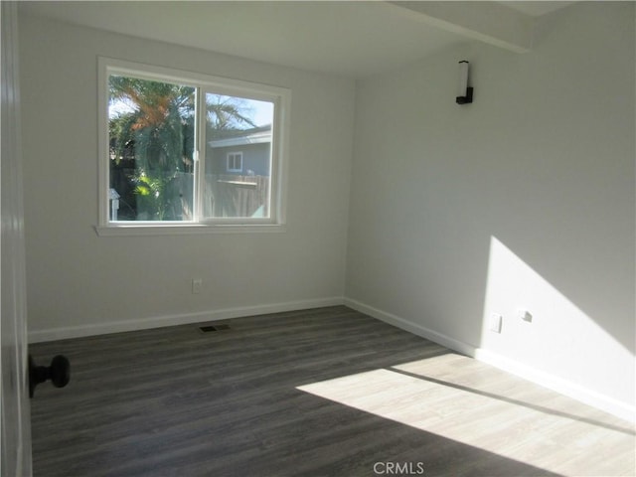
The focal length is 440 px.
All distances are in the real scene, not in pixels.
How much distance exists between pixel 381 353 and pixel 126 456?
199 centimetres

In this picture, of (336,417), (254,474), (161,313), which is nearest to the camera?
(254,474)

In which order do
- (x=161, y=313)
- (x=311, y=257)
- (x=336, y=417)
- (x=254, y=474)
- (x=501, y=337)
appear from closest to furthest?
(x=254, y=474), (x=336, y=417), (x=501, y=337), (x=161, y=313), (x=311, y=257)

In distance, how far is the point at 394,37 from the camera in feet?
10.9

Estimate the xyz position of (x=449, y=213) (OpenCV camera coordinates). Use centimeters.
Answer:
(109, -21, 363)

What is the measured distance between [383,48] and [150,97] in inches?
78.5

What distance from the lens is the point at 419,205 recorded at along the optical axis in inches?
154

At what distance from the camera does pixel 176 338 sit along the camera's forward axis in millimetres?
3602

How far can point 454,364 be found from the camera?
3.31 metres

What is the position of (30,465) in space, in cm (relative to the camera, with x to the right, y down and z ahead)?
(-55, 43, 83)

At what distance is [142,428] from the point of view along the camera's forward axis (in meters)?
2.28

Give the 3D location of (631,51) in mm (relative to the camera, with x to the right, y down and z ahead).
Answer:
(1772, -1059, 2480)

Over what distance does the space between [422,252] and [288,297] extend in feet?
4.85

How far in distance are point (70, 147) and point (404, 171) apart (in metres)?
2.80

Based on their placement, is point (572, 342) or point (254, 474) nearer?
point (254, 474)

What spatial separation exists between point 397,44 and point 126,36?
214 centimetres

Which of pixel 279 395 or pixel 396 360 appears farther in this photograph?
pixel 396 360

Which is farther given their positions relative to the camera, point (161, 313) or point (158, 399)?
point (161, 313)

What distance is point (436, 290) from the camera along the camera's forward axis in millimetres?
3768

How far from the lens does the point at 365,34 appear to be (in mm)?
3275

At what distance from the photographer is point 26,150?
126 inches

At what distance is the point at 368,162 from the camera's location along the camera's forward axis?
451 cm

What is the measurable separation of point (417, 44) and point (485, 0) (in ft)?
2.44
